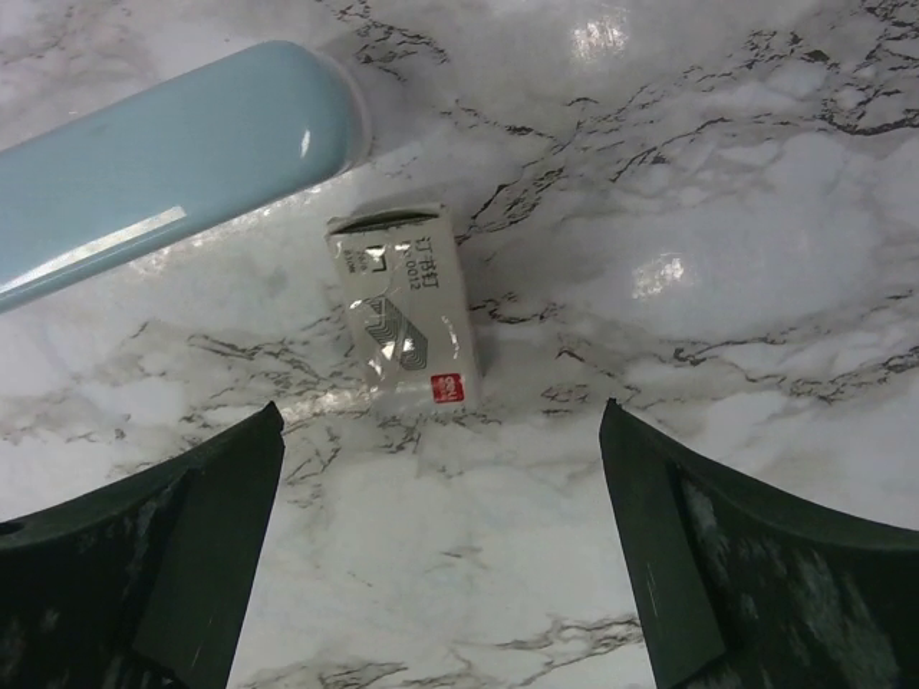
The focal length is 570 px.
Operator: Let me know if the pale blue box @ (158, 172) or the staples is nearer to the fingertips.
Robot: The staples
